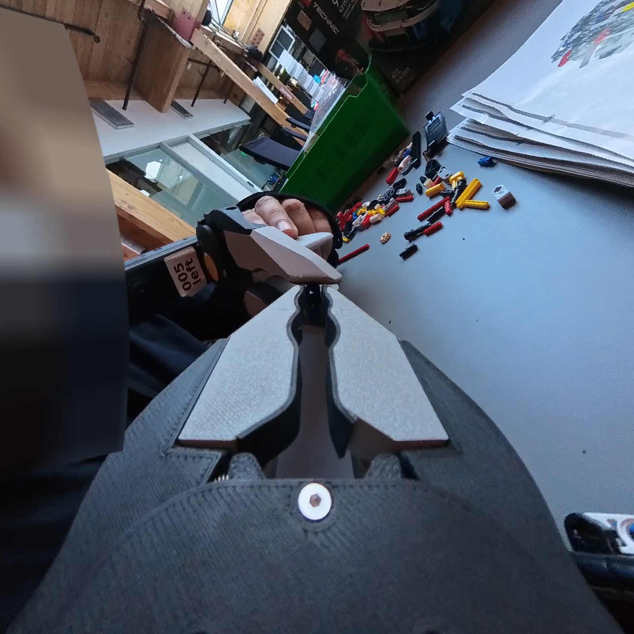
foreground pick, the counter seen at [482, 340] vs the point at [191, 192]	the counter seen at [482, 340]
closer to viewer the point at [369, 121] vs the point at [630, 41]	the point at [630, 41]
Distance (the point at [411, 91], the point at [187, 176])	462.8 centimeters
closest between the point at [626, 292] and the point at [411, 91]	the point at [626, 292]
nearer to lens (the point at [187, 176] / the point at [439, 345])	the point at [439, 345]
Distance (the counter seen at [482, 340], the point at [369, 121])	39.2 centimeters
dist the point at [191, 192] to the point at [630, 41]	492.3 centimeters
